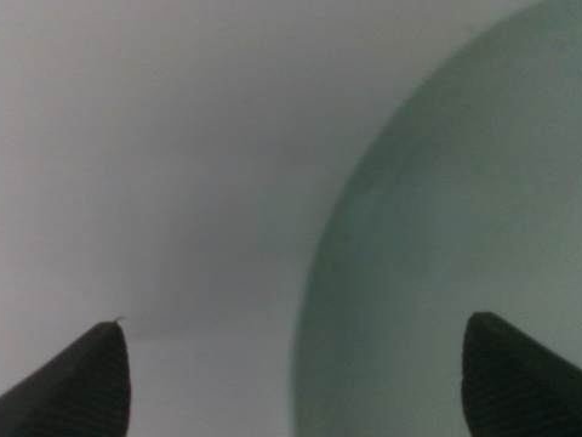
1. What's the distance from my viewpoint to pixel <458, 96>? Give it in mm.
It's 156 mm away.
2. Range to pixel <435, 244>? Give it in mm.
Its depth is about 156 mm.
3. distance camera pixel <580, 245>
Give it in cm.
16.5 cm.
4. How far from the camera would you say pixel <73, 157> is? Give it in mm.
Close to 137 mm.
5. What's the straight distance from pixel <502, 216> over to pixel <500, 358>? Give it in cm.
About 6.9 cm.
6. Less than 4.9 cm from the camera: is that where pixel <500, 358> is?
No.
